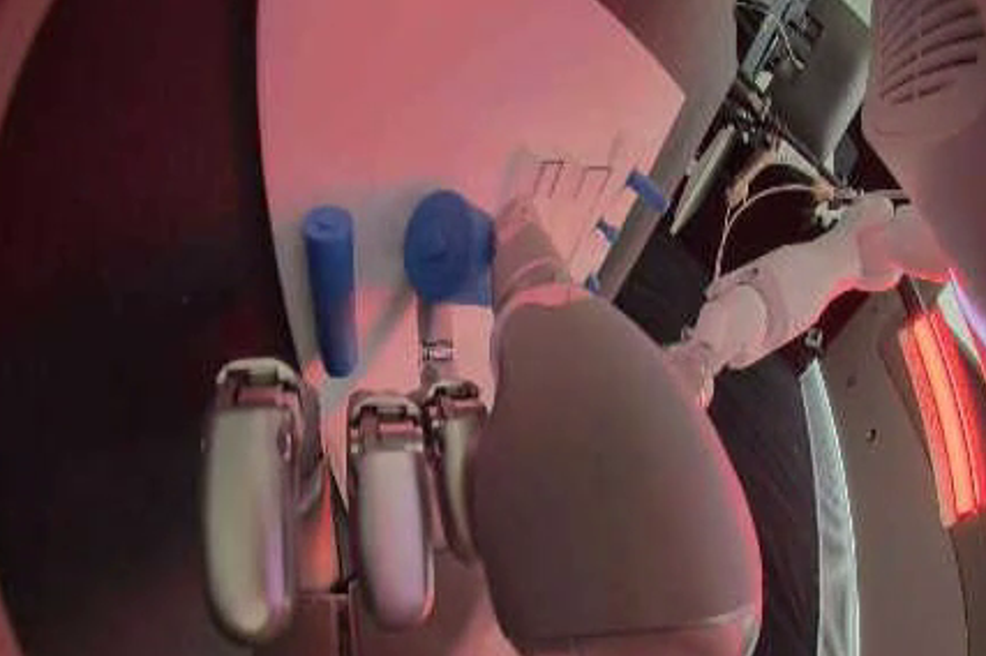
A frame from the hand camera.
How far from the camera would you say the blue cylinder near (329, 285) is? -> approx. 7.7 centimetres
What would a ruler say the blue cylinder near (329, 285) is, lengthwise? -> approx. 4.7 centimetres
